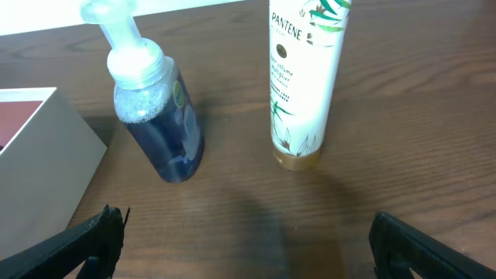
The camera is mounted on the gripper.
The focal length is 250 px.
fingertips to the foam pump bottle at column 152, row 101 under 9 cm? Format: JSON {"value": false}
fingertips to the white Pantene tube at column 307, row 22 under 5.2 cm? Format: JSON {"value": false}
